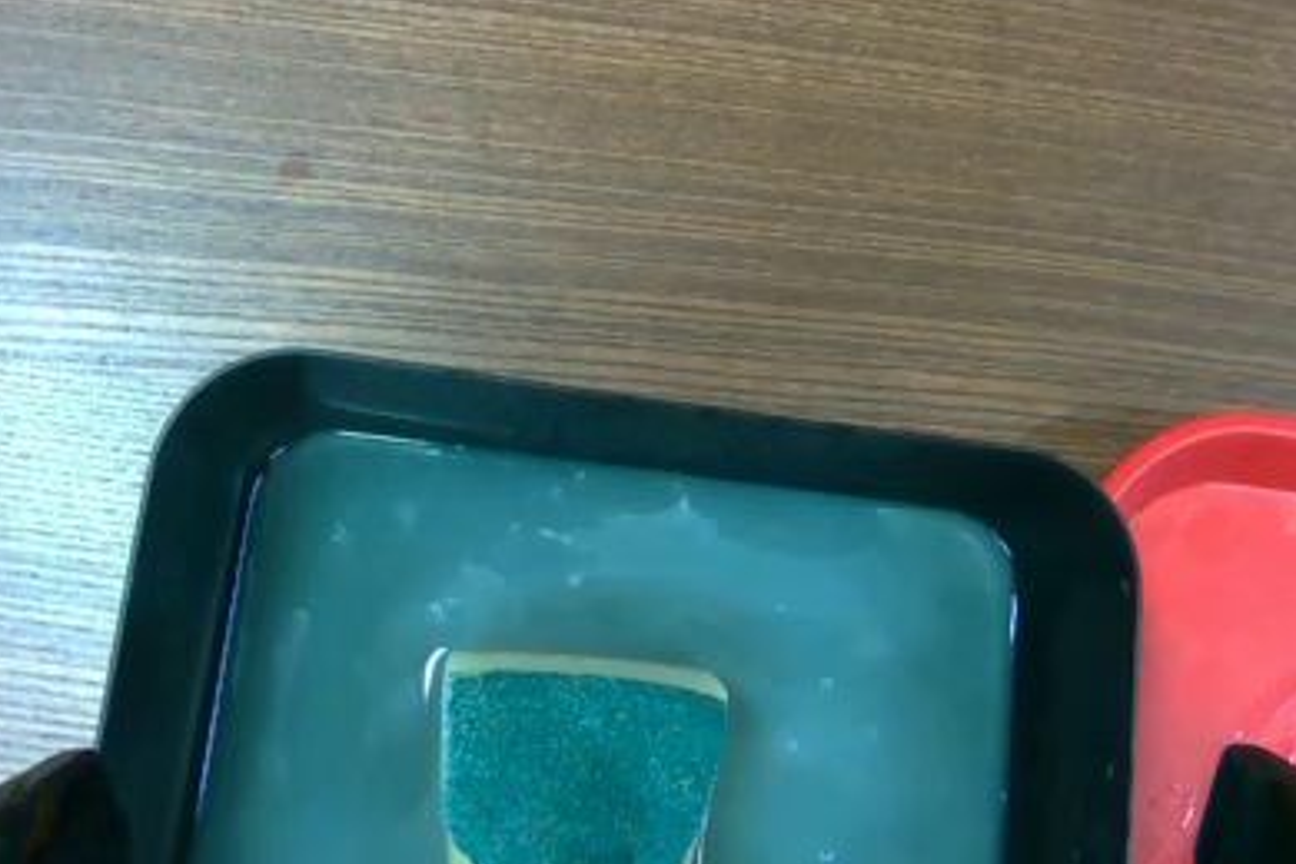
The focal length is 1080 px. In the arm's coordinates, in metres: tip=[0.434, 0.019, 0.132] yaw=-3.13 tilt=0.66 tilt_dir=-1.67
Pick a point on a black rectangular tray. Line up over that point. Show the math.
Black rectangular tray: pixel (284, 397)
Going straight down, the gripper lands at: (608, 724)
Gap right in the picture ≈ -0.066 m
Gap up in the picture ≈ 0.063 m
Picture right, in the arm's axes = (cos(yaw), sin(yaw)) = (cos(-3.13), sin(-3.13)) = (-1.000, -0.012)
Picture up, in the arm's axes = (-sin(yaw), cos(yaw)) = (0.012, -1.000)
Move = gap right × picture right + gap up × picture up = -0.066 × (-1.000, -0.012) + 0.063 × (0.012, -1.000) = (0.067, -0.062) m
New position = tip + move = (0.434, 0.019) + (0.067, -0.062) = (0.501, -0.043) m
Distance to move = √(0.067² + (-0.062)²) = 0.091 m
Lined up to begin with (within 0.02 m)? 0.091 ≥ 0.02, so no
